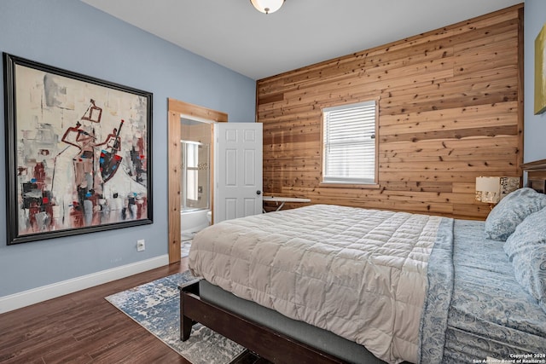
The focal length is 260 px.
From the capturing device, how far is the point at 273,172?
16.0 ft

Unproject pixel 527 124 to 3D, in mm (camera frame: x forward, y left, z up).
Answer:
(2648, -2607, 594)

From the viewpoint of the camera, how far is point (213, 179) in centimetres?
437

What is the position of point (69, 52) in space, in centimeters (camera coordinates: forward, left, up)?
(261, 205, 131)

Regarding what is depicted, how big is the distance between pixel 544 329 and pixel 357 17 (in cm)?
323

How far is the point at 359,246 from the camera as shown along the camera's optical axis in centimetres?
143

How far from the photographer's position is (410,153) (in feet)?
11.3

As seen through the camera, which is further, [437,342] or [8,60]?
[8,60]

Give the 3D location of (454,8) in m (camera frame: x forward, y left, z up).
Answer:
(2.83, -1.98, 1.90)

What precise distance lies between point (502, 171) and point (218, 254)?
10.5ft

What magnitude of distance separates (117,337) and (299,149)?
3.53 meters

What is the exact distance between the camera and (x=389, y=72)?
11.8 feet

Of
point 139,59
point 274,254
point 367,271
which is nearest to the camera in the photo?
point 367,271

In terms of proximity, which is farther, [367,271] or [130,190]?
[130,190]

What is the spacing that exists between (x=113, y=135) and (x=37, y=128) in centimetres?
66

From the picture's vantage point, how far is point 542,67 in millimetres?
2186

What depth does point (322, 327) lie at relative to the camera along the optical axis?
4.04 ft

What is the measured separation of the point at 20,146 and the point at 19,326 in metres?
1.51

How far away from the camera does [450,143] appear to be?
3162 millimetres

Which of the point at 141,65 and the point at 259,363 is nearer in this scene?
the point at 259,363

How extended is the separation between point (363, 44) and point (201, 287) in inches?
145

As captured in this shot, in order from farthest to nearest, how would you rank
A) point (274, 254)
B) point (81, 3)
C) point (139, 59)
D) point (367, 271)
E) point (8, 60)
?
1. point (139, 59)
2. point (81, 3)
3. point (8, 60)
4. point (274, 254)
5. point (367, 271)

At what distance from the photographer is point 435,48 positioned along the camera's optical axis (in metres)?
3.26
